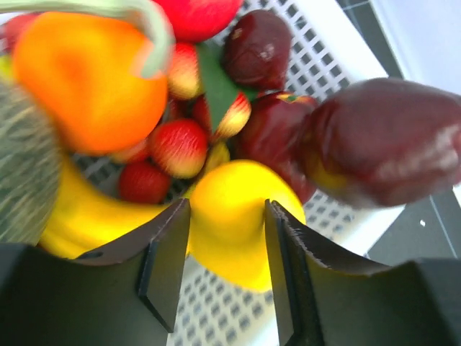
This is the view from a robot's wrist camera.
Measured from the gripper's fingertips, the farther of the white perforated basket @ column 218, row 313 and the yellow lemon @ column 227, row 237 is the white perforated basket.
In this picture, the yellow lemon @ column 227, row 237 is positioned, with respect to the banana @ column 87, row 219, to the right.
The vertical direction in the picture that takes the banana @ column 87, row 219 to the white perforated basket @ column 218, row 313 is down.
